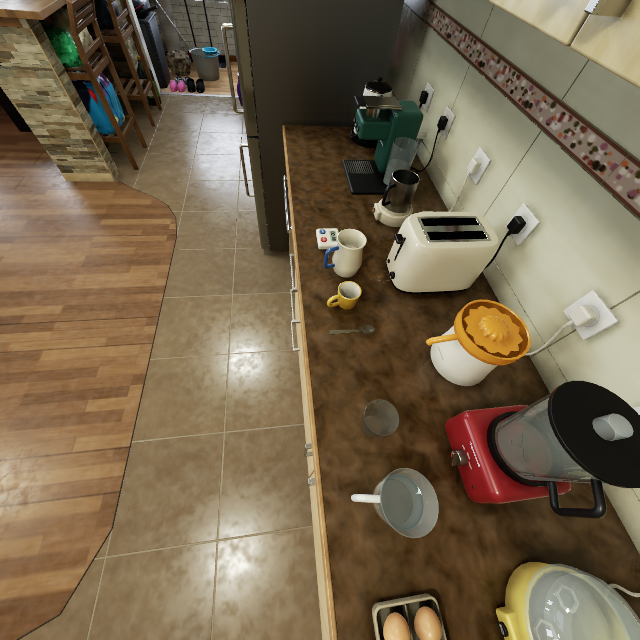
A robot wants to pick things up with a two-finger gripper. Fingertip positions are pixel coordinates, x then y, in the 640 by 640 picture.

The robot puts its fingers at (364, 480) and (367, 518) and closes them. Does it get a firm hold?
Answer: Yes

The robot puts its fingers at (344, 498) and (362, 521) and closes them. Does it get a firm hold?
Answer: No

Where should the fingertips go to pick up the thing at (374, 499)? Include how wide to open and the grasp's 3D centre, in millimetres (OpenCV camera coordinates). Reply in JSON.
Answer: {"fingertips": [[364, 488], [366, 509]], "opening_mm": 34, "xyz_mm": [85, 334, 526]}

